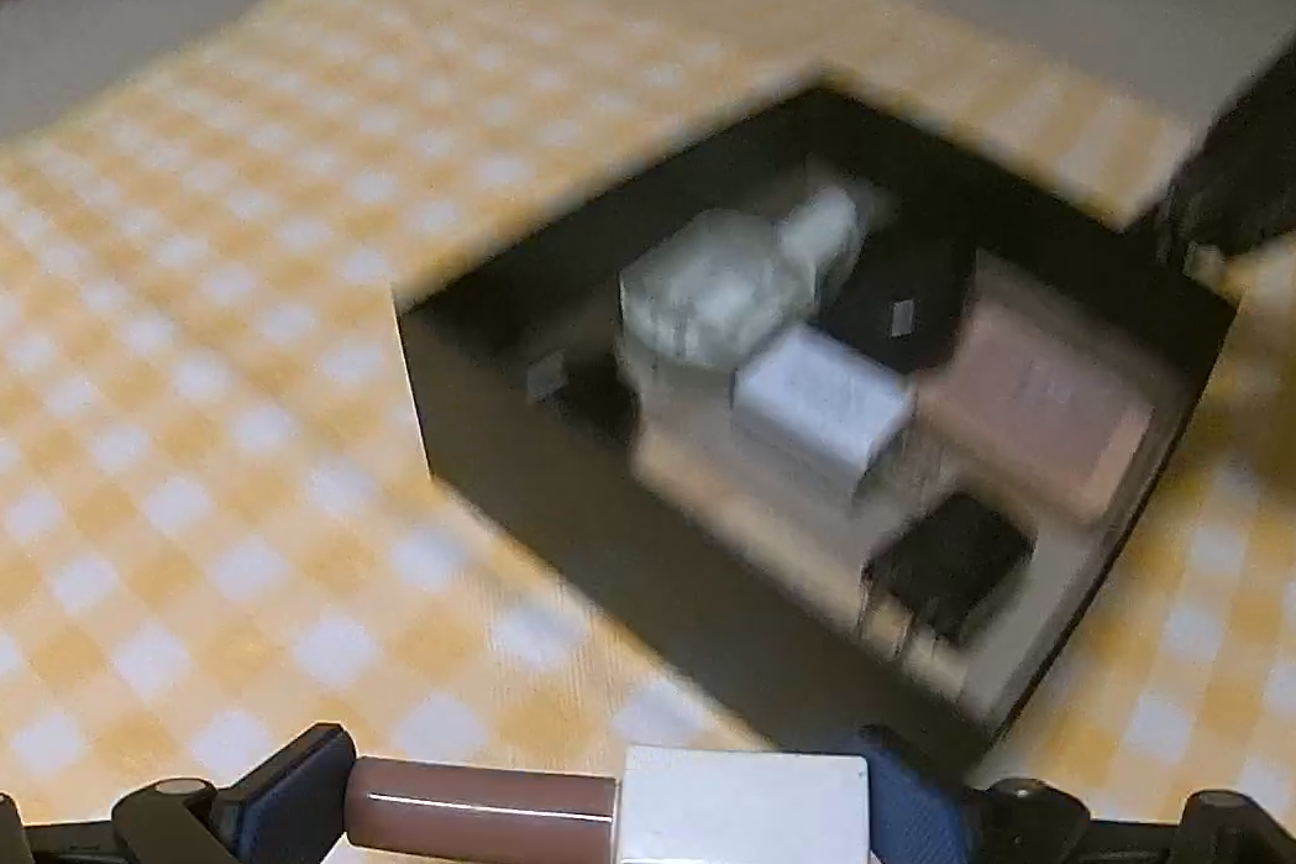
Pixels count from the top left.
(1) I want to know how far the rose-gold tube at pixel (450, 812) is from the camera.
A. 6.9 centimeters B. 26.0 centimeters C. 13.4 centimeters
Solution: C.
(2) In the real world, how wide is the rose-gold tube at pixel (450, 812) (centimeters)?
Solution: 1.5 centimeters.
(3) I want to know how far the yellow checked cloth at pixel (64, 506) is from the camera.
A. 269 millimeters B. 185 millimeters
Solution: A.
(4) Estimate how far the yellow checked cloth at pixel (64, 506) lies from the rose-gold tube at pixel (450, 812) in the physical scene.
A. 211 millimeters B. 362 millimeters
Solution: A.
